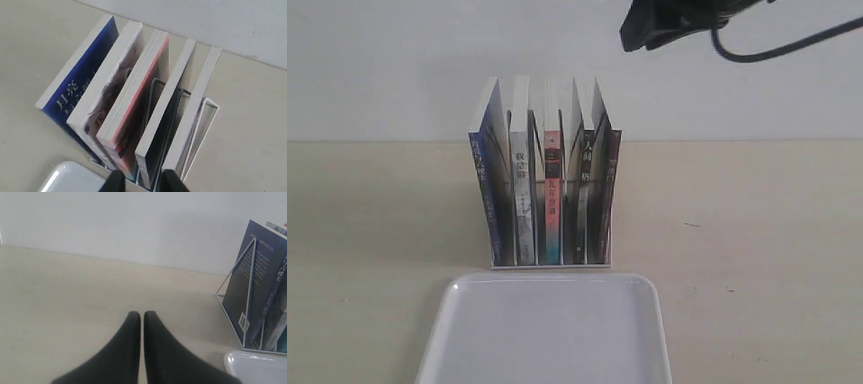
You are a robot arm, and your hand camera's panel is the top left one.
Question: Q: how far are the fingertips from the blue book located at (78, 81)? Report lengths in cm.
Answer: 19.6 cm.

